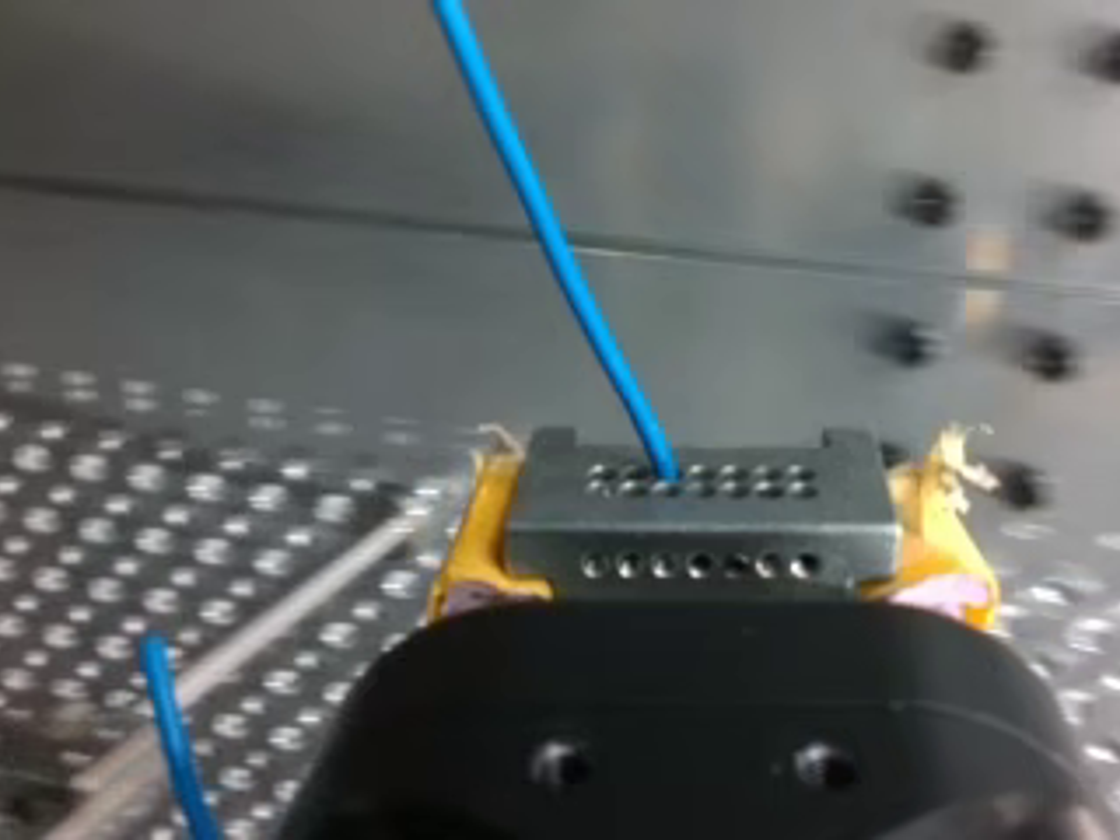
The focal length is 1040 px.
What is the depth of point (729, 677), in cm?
7.9
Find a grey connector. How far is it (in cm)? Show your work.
Position in the image: (701, 544)
Opposite edges: (509, 512), (894, 512)
Size in the image = 894 - 509 = 385 px
True size ≈ 4.2 cm
Distance from the camera = focal length · true size / size in the image = 1040 · 4.2 / 385 = 11.3 cm
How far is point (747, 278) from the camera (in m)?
0.237
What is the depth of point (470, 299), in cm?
25.7
